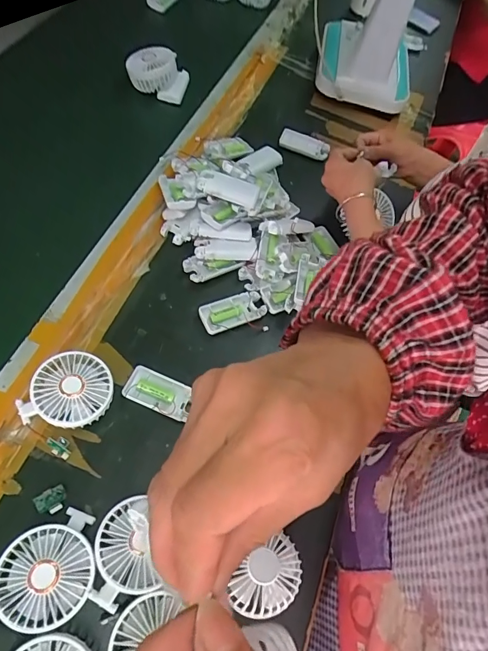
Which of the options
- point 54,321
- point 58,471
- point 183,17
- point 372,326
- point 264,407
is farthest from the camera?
point 183,17

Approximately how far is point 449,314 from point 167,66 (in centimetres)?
81.5

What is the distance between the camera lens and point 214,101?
838 mm

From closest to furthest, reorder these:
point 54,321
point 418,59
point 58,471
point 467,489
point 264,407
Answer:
point 264,407
point 467,489
point 58,471
point 54,321
point 418,59

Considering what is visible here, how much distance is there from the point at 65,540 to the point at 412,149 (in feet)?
2.40

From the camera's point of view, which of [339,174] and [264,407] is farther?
[339,174]

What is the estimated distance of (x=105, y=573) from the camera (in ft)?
1.28

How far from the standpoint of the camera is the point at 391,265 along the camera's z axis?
0.632 feet

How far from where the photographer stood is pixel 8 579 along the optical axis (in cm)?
38.1

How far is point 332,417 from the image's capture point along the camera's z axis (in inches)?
5.64

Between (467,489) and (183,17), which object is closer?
(467,489)

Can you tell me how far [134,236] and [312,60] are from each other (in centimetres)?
65.6

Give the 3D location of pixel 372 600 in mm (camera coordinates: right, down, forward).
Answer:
(126, 270, 397)

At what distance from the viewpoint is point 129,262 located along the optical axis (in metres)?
0.61

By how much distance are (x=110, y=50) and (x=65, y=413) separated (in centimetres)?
65.1

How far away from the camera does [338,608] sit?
1.535 feet

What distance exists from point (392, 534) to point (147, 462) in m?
0.28

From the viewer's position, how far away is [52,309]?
1.780 feet

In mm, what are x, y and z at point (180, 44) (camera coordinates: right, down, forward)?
(-158, -692, 1052)

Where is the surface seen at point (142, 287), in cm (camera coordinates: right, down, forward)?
(-15.0, -5.6, 61.6)

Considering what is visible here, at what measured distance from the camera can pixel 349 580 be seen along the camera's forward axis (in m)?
0.45

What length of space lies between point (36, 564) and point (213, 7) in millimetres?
1231

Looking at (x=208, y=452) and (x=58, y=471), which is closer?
(x=208, y=452)
